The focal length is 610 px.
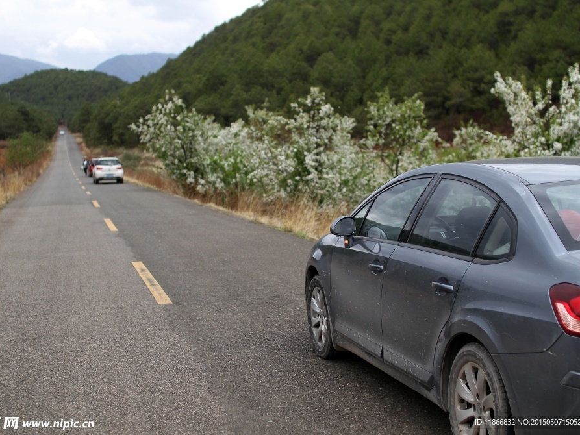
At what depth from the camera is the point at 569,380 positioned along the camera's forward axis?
2.42m

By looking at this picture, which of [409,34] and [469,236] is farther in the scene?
[409,34]

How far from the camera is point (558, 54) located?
5286 cm

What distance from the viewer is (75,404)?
156 inches

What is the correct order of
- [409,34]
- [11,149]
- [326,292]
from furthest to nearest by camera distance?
[409,34] > [11,149] > [326,292]

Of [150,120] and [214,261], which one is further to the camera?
[150,120]

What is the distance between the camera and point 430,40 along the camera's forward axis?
248ft

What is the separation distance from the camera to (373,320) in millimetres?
3965

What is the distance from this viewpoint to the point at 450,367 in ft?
10.5

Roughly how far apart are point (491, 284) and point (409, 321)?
73cm

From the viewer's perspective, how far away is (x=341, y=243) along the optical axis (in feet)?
15.1

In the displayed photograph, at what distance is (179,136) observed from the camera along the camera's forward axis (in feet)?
85.6

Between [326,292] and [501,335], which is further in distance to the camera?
[326,292]

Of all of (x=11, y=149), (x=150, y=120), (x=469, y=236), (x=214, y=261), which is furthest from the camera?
(x=11, y=149)

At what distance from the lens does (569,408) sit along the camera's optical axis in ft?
7.95

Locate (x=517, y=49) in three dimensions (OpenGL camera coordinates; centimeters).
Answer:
(2195, 1621, -5920)

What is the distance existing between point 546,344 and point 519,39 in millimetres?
64999

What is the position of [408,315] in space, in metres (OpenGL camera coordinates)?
(0.67, -0.56, -3.49)

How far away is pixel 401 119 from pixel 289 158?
16.7 feet

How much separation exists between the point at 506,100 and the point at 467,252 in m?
18.0

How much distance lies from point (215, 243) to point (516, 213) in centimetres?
866

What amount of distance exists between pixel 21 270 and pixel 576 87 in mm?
15440

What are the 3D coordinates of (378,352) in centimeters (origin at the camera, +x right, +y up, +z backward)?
(57, -87, -392)
